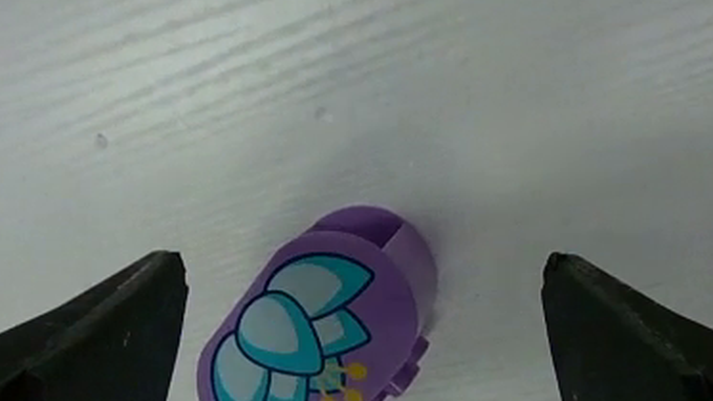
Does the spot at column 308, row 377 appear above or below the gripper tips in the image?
Below.
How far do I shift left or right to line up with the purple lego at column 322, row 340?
9 mm left.
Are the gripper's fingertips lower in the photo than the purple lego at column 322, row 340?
No.
